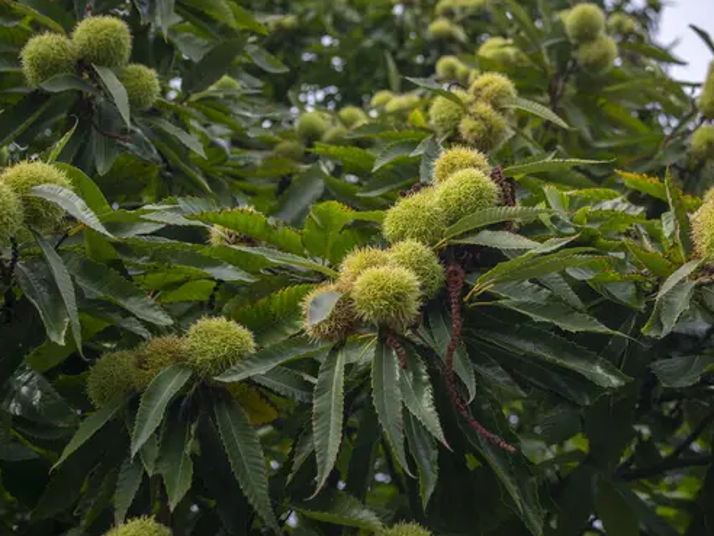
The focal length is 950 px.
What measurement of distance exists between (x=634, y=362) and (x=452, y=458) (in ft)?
1.68

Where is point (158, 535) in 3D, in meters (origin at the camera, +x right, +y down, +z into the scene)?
(-0.35, 0.48, 1.71)

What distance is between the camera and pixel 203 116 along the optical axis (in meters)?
3.01

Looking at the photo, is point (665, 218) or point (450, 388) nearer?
point (450, 388)

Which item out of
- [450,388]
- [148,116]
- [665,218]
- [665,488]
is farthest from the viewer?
[665,488]

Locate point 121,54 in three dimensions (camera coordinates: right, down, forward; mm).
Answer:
(-599, -542, 2450)

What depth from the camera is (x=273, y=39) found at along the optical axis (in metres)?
4.95

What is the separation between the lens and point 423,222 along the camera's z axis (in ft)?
6.08

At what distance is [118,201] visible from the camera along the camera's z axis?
9.60 ft

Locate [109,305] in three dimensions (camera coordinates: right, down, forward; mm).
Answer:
(-513, 78, 1997)

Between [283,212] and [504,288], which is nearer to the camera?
[504,288]

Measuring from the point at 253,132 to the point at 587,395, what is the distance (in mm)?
1873

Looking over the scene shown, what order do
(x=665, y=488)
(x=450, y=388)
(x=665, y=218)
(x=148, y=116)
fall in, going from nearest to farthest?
(x=450, y=388) < (x=665, y=218) < (x=148, y=116) < (x=665, y=488)

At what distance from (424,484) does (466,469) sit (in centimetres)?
45

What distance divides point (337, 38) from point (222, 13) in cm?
198

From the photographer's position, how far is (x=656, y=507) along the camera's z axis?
10.2 ft

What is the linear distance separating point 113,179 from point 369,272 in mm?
1285

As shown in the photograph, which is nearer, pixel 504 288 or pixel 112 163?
pixel 504 288

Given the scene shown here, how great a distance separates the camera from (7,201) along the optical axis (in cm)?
173

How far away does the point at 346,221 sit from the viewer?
2096mm

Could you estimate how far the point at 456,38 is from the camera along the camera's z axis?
4787mm

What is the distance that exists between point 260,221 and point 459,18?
316 cm

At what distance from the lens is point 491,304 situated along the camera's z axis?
1.85m
